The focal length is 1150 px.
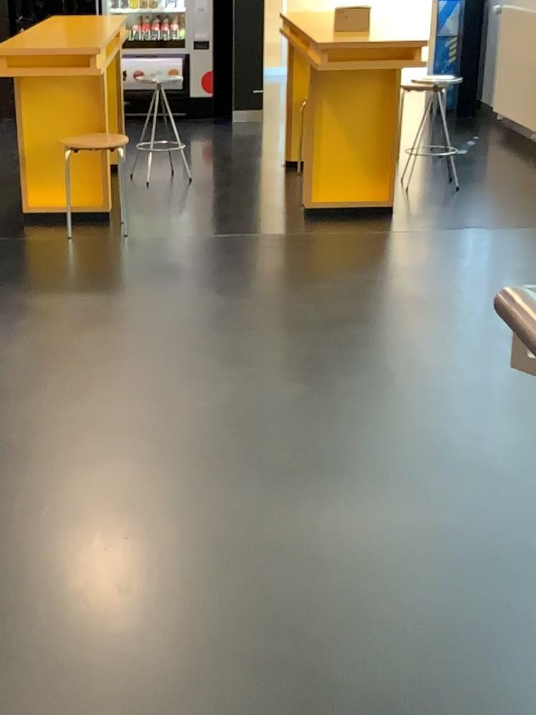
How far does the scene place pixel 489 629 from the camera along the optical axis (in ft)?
7.89

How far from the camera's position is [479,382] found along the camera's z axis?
3807 millimetres

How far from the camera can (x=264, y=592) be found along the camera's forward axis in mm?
2534

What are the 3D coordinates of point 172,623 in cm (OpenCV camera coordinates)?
(-20, 56, 240)

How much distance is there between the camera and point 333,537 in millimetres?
2779

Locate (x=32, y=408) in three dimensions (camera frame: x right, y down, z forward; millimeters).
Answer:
(-729, 160, 3517)

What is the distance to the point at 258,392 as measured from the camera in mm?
3679

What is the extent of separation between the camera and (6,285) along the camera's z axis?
4778mm

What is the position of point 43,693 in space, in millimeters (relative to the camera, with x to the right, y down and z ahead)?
(-429, 645, 2152)

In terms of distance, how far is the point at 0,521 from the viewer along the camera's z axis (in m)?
2.81

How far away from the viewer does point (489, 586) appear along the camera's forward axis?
8.42ft

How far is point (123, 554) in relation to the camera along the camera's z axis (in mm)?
2679
